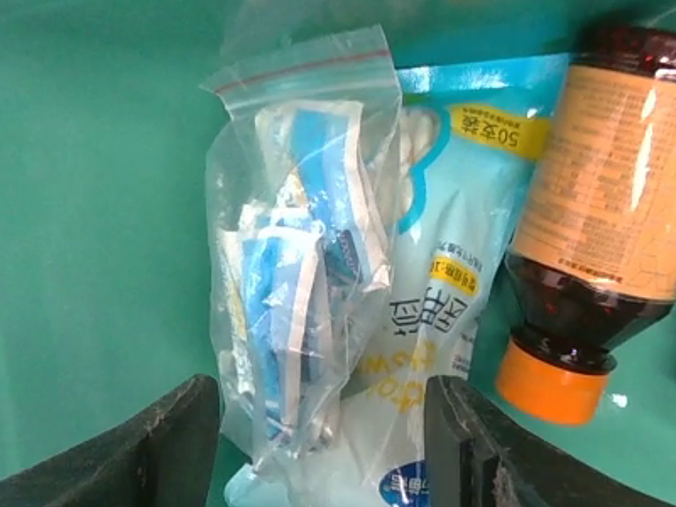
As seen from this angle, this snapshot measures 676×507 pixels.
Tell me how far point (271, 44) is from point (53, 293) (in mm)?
81

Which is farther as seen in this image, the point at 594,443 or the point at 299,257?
the point at 594,443

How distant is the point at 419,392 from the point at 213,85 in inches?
4.11

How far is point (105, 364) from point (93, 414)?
0.014 meters

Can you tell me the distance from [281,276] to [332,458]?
5.3 cm

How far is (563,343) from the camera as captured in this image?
0.170 metres

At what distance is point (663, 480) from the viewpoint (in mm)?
195

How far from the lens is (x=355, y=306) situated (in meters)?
0.172

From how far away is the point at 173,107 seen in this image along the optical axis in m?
0.192

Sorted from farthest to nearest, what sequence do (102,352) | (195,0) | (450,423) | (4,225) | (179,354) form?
(179,354), (102,352), (4,225), (195,0), (450,423)

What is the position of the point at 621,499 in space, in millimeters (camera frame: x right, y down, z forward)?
(32, 28, 72)

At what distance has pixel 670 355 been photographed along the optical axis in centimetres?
19.0

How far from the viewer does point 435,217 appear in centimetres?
18.1

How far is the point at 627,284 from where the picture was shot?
0.156m

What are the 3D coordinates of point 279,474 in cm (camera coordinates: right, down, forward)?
(-1.7, 6.4, 19.0)

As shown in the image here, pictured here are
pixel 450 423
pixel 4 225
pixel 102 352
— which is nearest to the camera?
pixel 450 423

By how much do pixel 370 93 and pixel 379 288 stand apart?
0.048 metres

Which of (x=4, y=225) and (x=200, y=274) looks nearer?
(x=4, y=225)

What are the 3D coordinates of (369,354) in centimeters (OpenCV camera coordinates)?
(0.8, 2.7, 17.8)

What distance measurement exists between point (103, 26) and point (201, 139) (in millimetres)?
62

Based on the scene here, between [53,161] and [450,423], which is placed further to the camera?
[53,161]

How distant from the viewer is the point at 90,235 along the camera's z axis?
0.568 feet

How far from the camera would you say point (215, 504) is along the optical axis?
199 mm
